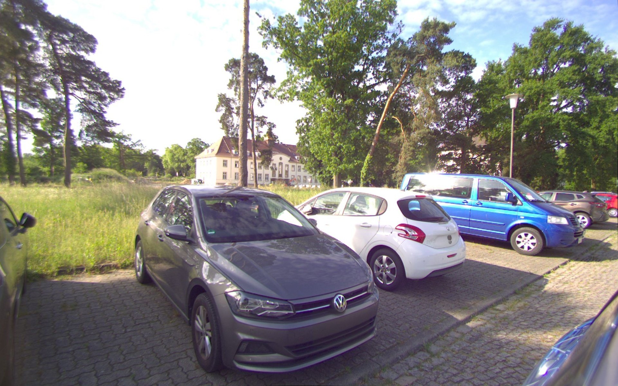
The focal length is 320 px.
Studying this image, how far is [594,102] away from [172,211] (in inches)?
2462

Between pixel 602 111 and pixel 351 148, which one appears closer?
pixel 351 148

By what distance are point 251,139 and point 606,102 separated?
165ft

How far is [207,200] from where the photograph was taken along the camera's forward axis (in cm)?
390

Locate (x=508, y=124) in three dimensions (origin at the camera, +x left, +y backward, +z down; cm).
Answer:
(-3285, -5152, -997)

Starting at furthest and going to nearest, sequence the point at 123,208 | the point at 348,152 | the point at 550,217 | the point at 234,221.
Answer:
the point at 348,152
the point at 123,208
the point at 550,217
the point at 234,221

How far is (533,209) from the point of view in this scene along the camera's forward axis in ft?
25.6

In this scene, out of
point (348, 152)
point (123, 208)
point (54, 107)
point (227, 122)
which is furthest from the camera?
point (227, 122)

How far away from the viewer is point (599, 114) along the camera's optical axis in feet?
157

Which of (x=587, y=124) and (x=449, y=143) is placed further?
(x=587, y=124)

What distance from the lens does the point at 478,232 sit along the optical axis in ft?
28.7

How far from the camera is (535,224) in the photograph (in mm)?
8078

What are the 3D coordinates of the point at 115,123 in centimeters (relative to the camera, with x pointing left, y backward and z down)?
(2408, -4054, -810)

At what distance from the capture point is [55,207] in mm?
8599

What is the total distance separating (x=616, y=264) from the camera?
269 inches

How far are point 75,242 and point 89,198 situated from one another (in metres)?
4.72

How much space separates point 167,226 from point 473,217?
317 inches

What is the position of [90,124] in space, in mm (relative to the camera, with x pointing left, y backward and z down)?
(25453, -37940, -7343)

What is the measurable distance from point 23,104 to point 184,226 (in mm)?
47259

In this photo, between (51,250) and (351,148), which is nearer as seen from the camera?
(51,250)

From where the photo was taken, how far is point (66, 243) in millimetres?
5509

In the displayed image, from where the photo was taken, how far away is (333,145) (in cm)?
3996

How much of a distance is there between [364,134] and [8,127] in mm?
42669
